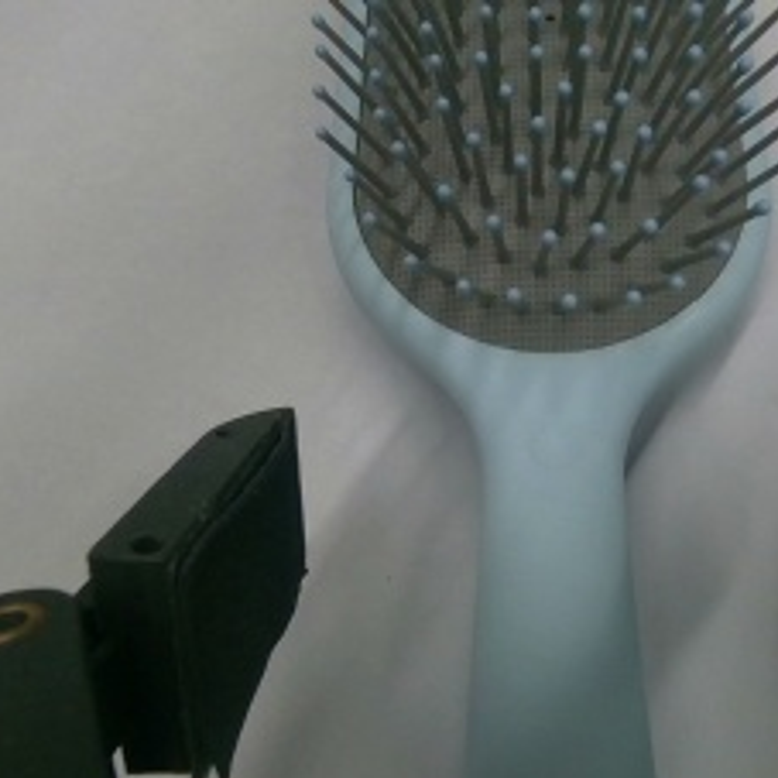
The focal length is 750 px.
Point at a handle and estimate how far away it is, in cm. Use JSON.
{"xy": [560, 745], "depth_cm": 8.2}
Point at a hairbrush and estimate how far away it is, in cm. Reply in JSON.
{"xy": [553, 135], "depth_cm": 9.7}
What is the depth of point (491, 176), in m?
0.097
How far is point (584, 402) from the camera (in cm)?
9.4
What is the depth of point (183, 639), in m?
0.064
